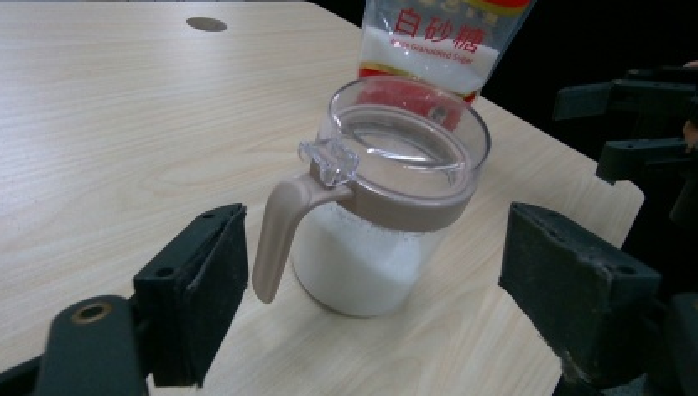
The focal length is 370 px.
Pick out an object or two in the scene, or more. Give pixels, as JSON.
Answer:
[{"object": "transparent flip lid", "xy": [406, 133]}]

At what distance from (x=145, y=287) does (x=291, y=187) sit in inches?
3.27

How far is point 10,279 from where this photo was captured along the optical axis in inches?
6.95

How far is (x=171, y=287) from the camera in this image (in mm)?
64

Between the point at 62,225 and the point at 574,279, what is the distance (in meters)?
0.246

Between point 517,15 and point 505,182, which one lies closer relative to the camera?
point 517,15

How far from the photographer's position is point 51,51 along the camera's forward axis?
0.332 m

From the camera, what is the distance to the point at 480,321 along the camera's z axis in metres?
0.227

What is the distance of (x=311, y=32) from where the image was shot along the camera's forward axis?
540mm

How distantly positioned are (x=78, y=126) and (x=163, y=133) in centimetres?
5.8

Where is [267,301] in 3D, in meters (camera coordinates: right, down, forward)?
(-0.039, 0.050, 0.175)

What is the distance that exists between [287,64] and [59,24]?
23.5 cm

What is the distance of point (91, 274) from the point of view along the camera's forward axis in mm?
188

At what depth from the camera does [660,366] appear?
6.2 cm

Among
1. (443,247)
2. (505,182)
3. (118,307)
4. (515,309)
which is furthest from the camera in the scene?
(505,182)

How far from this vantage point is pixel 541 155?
422mm

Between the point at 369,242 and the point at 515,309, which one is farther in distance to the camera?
the point at 515,309

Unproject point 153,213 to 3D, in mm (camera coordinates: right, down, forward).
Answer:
(-122, 10, 226)
